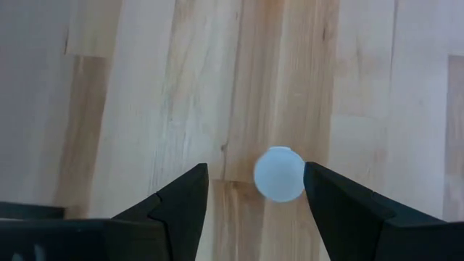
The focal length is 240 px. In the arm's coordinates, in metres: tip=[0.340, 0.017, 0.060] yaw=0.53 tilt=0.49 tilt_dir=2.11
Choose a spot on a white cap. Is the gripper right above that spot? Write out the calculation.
White cap: at (279, 174)
Spot straight below the gripper: (255, 173)
Error right in the image ≈ 0.013 m
Error up in the image ≈ 0.000 m
Image right, in the arm's axes = (cos(yaw), sin(yaw)) = (cos(0.53), sin(0.53)) = (0.863, 0.506)
Image up, in the arm's axes = (-sin(yaw), cos(yaw)) = (-0.506, 0.863)
Move = error right × image right + error up × image up = 0.013 × (0.863, 0.506) + 0.000 × (-0.506, 0.863) = (0.011, 0.007) m
Target = tip + move = (0.340, 0.017) + (0.011, 0.007) = (0.351, 0.024) m
Distance to move = √(0.011² + 0.007²) = 0.013 m
Lined up (within 0.02 m)? 0.013 < 0.02, so yes
